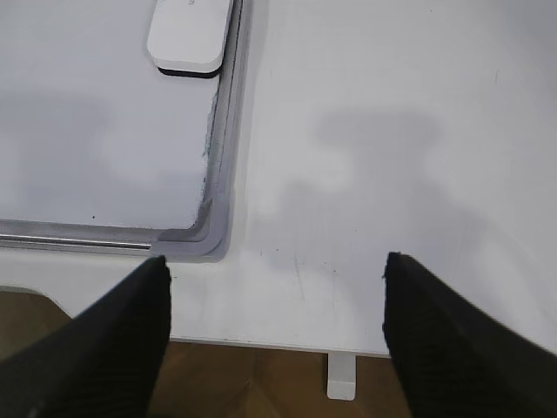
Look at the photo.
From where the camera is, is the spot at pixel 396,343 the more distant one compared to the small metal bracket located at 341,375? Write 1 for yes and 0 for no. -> 0
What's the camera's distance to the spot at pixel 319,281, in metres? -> 0.298 metres.
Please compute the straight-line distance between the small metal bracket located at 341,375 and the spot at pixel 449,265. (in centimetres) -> approx 11.2 centimetres
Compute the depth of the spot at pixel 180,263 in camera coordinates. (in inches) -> Roughly 11.8 inches from the viewpoint.
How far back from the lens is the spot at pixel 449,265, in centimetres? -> Estimated at 30.7 centimetres.
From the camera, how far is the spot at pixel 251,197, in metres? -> The depth is 0.325 metres.
